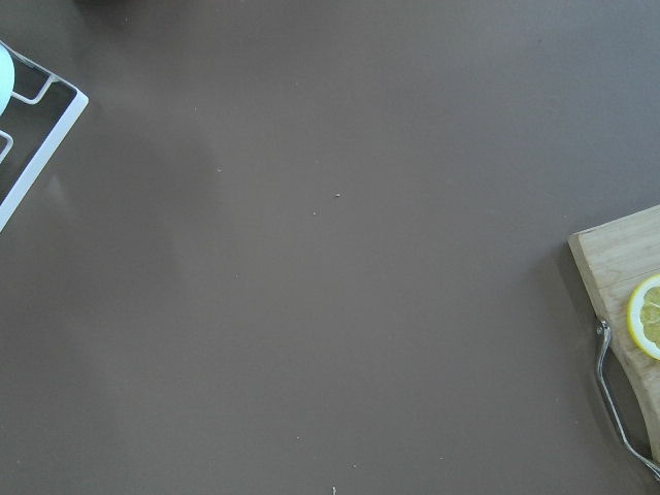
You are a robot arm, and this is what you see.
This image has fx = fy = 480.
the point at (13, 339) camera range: 34.2 cm.
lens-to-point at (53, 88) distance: 36.2 cm.
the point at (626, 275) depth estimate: 32.5 cm.
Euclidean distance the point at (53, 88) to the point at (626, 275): 43.6 cm.
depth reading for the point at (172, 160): 35.8 cm.
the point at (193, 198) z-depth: 35.4 cm.
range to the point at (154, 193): 35.5 cm.
